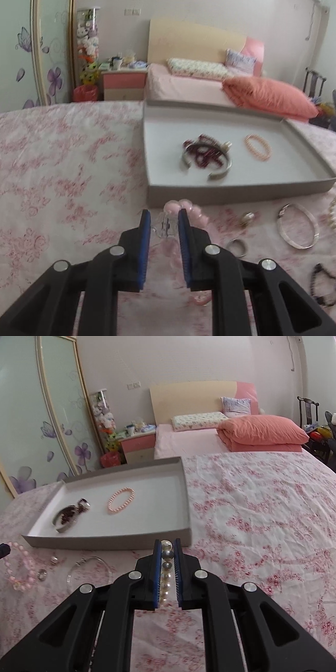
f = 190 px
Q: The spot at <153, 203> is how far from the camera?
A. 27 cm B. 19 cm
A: B
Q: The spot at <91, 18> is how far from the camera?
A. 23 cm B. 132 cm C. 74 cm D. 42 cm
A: B
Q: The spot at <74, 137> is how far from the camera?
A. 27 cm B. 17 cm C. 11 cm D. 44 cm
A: A
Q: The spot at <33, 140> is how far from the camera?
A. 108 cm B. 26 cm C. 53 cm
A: B
